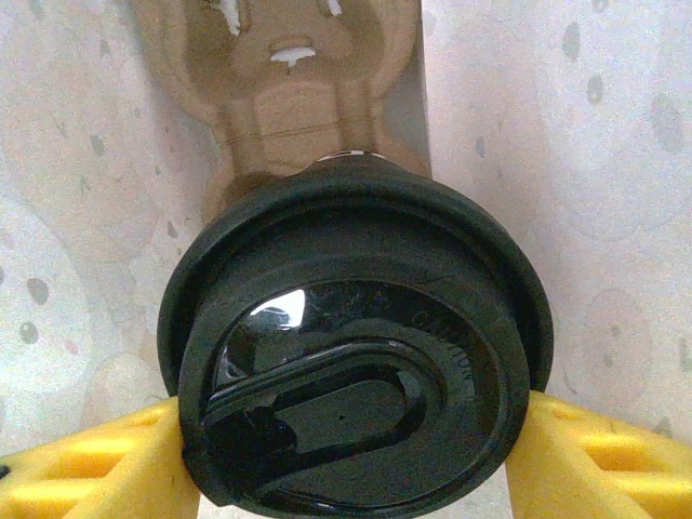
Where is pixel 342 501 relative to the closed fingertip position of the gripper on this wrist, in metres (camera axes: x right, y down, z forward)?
(-0.002, 0.018, 0.000)

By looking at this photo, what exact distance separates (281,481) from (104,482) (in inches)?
1.53

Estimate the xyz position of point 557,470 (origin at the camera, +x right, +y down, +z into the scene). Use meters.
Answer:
(0.034, 0.034, 0.067)

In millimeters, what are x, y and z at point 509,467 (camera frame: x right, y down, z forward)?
(34, 43, 87)

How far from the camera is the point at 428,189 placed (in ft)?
0.258

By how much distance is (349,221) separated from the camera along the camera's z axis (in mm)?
78

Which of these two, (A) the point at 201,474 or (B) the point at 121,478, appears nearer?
(B) the point at 121,478

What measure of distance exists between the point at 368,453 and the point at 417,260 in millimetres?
44

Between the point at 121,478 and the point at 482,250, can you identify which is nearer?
the point at 121,478

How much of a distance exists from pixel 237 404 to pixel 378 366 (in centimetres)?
2.8

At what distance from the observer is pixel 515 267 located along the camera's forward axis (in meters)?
0.085

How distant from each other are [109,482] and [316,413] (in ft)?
0.117

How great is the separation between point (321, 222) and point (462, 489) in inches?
2.63

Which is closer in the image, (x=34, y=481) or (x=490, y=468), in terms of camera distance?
(x=34, y=481)

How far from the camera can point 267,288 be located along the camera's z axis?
72 millimetres

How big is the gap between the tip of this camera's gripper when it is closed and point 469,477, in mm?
28

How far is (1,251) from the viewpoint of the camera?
118 millimetres

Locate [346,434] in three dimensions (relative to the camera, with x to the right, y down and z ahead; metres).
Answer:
(0.000, 0.035, 0.084)

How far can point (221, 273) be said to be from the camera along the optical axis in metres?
0.082

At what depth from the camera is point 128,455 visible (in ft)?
0.222

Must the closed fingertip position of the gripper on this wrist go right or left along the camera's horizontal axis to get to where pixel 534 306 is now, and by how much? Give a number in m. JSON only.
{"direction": "right", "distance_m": 0.038}

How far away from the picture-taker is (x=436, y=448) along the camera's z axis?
8.7 centimetres

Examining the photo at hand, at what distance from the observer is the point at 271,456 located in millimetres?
86

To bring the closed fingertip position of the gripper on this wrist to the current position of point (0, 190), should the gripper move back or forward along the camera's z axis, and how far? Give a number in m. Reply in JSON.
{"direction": "forward", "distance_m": 0.027}

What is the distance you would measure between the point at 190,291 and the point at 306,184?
3.3 cm
